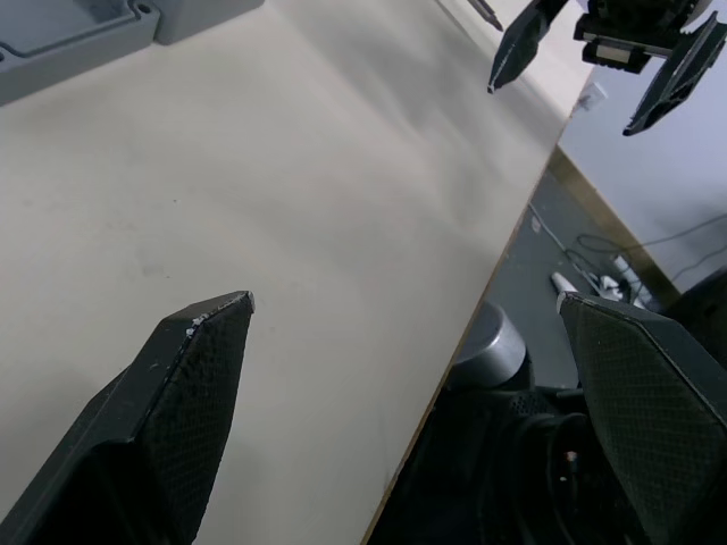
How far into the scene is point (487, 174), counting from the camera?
0.286m
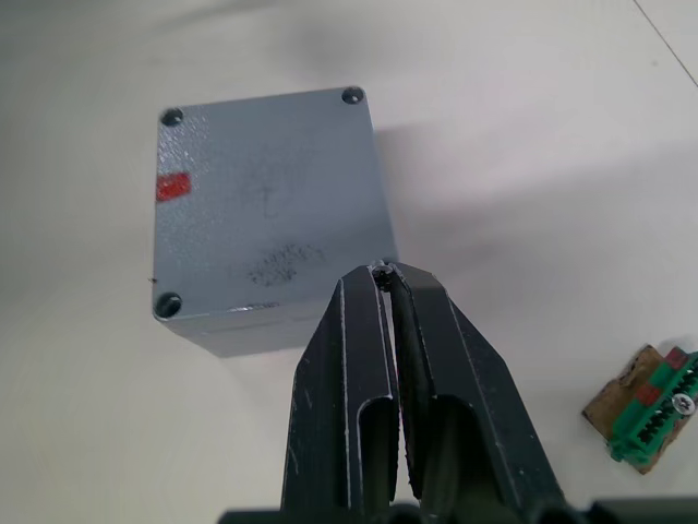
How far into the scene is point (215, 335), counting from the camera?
0.136m
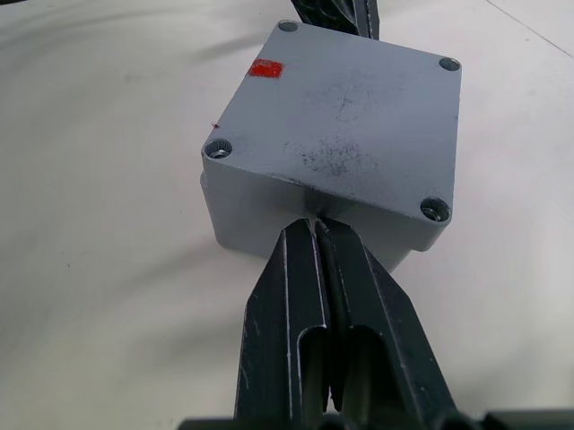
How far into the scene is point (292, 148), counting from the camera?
0.099m
